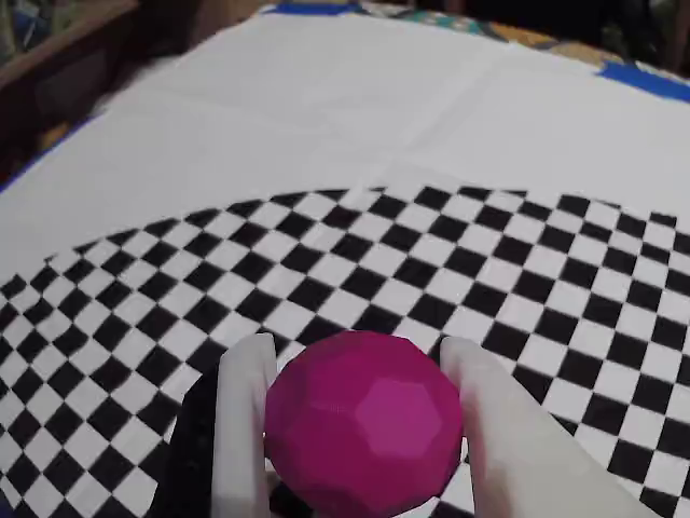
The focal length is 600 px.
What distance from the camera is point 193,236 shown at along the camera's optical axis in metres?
0.348

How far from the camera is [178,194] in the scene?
1.253ft

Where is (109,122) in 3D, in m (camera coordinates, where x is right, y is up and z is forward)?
(-0.256, 0.121, 0.475)

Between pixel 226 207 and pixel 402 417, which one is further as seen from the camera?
pixel 226 207

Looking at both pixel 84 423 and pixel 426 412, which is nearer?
pixel 426 412

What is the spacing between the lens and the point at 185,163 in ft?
1.348

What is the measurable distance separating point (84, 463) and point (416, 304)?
19.1 centimetres

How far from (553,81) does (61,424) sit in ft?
1.516

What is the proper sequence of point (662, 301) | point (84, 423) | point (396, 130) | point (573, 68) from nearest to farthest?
1. point (84, 423)
2. point (662, 301)
3. point (396, 130)
4. point (573, 68)

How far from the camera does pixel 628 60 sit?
20.78 inches

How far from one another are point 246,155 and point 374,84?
137 mm

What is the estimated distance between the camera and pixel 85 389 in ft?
0.861

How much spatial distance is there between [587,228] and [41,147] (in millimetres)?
1099

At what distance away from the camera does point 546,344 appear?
279 mm

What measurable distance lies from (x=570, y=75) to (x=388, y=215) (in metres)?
0.259

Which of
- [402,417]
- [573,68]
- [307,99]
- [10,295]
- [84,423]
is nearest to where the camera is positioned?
[402,417]

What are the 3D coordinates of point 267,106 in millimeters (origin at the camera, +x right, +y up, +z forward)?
(-99, 122, 468)

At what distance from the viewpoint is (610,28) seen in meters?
0.951

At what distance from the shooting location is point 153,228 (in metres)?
0.357

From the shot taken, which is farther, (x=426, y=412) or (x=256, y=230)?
(x=256, y=230)

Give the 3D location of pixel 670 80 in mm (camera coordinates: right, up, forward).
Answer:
(278, 172, 497)

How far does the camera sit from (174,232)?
0.352 meters

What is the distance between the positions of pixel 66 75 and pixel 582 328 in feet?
4.016
